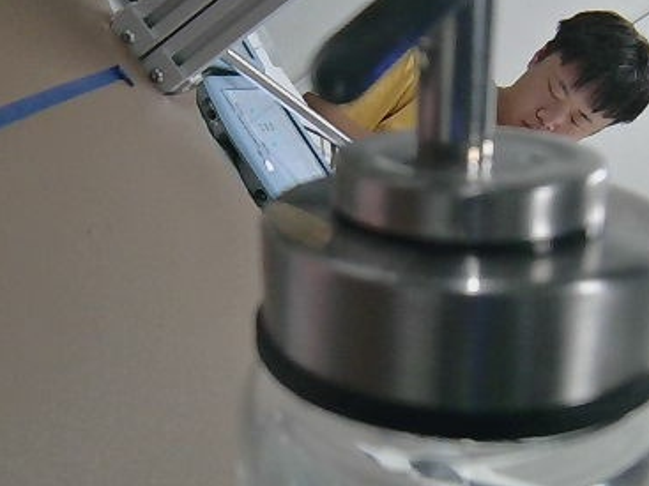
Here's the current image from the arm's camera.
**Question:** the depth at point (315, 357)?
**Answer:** 186 millimetres

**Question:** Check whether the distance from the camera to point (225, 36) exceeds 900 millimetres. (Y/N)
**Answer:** N

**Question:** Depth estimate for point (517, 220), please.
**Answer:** 197 millimetres

